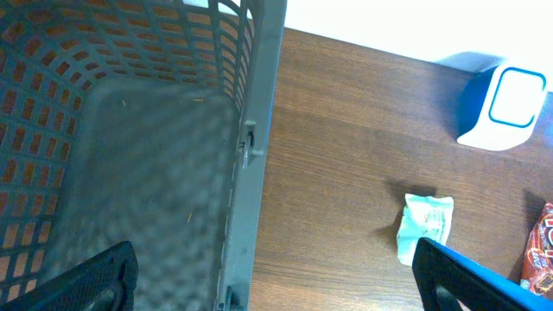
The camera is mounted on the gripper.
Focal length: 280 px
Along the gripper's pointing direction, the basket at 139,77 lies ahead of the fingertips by 37 centimeters.
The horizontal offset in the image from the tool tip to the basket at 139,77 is 22 centimeters left.
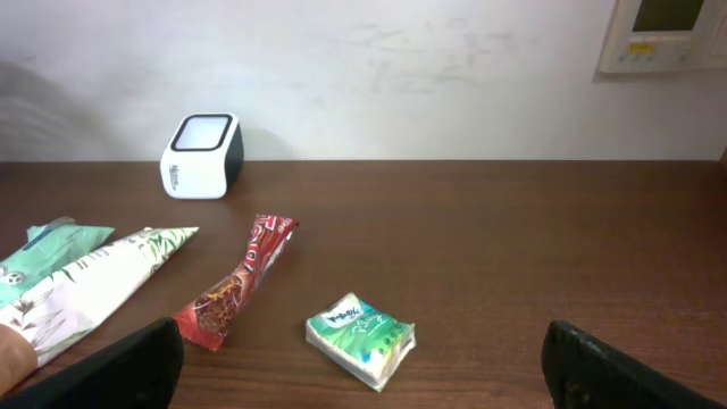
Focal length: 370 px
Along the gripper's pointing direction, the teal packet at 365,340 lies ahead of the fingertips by 13 centimeters.
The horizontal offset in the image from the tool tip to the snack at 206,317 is 13 centimeters left.
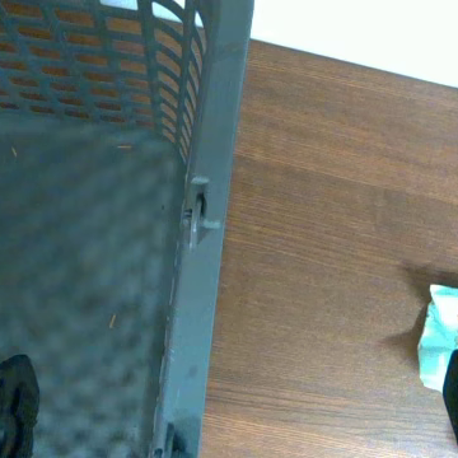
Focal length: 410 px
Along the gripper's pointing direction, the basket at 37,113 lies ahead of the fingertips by 37 centimeters.
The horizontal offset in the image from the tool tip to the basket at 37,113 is 22 centimeters left.
